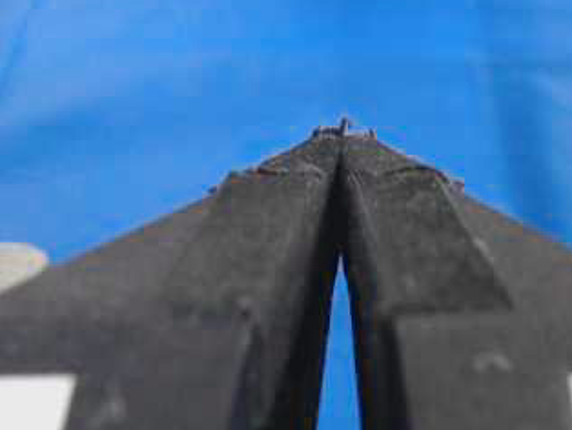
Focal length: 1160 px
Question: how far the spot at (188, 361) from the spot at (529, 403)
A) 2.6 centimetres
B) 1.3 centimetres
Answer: A

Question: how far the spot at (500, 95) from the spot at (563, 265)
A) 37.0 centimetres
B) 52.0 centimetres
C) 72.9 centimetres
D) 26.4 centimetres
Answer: B

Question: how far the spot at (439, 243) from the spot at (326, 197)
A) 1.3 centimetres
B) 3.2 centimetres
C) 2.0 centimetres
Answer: B

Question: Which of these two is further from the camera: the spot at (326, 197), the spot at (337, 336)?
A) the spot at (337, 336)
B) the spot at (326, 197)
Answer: A

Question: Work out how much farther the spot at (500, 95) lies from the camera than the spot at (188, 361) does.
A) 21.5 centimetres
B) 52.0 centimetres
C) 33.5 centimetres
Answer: B

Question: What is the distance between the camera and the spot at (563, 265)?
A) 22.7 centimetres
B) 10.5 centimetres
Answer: B

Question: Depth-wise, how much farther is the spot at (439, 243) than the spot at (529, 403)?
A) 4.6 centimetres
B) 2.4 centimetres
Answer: B

